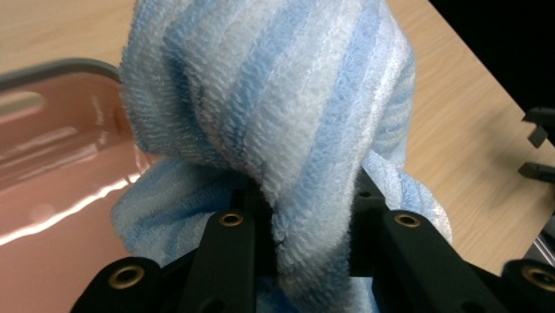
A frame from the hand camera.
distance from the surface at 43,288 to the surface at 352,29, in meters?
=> Close to 0.28 m.
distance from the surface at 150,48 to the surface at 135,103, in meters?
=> Close to 0.02 m.
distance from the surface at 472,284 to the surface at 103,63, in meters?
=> Close to 0.24 m.
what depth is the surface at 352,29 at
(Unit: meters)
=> Maybe 0.08 m.
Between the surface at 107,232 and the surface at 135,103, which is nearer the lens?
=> the surface at 135,103
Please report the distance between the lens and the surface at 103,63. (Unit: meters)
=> 0.20 m.
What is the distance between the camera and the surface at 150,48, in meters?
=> Close to 0.08 m.
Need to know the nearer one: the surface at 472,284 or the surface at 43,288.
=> The surface at 472,284 is closer to the camera.
